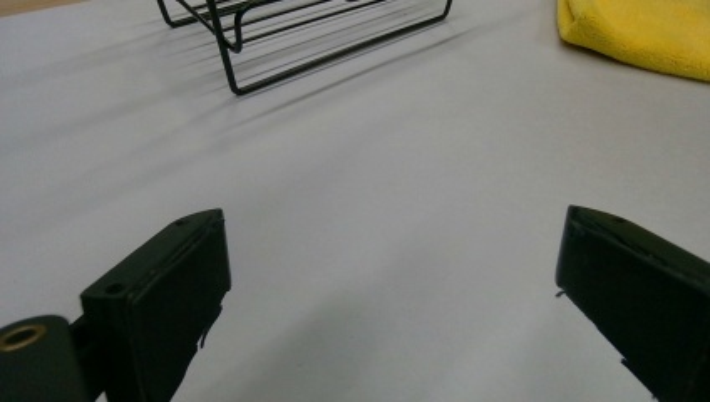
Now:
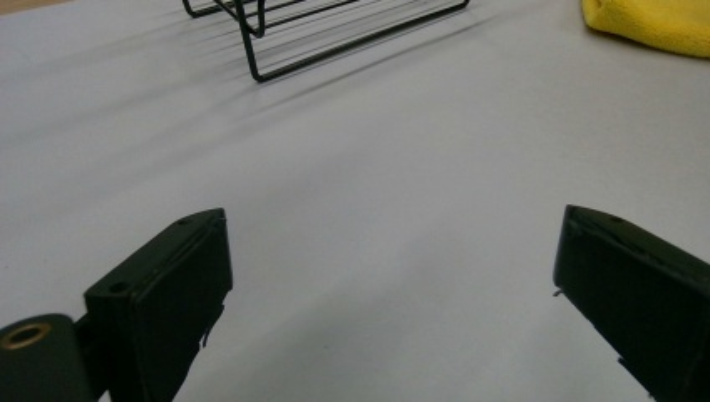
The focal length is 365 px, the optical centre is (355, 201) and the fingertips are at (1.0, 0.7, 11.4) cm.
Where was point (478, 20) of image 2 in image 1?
[456, 33]
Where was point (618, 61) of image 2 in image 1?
[590, 74]
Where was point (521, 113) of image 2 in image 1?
[498, 125]
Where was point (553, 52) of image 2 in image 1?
[529, 65]
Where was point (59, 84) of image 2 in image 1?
[33, 96]
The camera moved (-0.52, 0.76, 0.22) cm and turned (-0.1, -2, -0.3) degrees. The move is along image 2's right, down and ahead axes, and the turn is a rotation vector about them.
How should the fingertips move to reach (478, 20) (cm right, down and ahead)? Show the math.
In image 1: (456, 33)
Lens distortion: small
With the camera's turn undone = (456, 33) rotated by (0.1, 2, 0.3) degrees = (471, 31)
Disparity in y = 31 - 20 = 11 px
Pixels from centre = 31 - 201 = -170 px
Depth = (focal length * move down - pixels from centre * move ahead) / disparity = (365 * 0.76 - (-170) * 0.22) / 11 = (277.4 - (-37.4)) / 11 = 314.8 / 11 = 28.6 cm
Right of the camera = (x - centre x) * depth / focal length = (478 - 355) * 28.6 / 365 = 9.6 cm
Down from the camera = (y - centre y) * depth / focal length = (20 - 201) * 28.6 / 365 = -14.2 cm
From the fingertips = (right, down, depth) - fingertips = (9.6, -14.2, 28.6) - (1.0, 0.7, 11.4) = (8.6, -14.9, 17.2) cm
Between the fingers? no
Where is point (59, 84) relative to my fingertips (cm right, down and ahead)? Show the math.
In image 1: (33, 96)
Lens distortion: small
With the camera's turn undone = (33, 96) rotated by (0.1, 2, 0.3) degrees = (55, 97)
Disparity in y = 97 - 84 = 13 px
Pixels from centre = 97 - 201 = -104 px
Depth = (focal length * move down - pixels from centre * move ahead) / disparity = (365 * 0.76 - (-104) * 0.22) / 13 = (277.4 - (-22.88)) / 13 = 300.28 / 13 = 23.1 cm
Right of the camera ≈ -19.0 cm
Down from the camera ≈ -7.5 cm
From the fingertips = (right, down, depth) - fingertips = (-19.0, -7.5, 23.1) - (1.0, 0.7, 11.4) = (-20.0, -8.2, 11.7) cm
Between the fingers? no
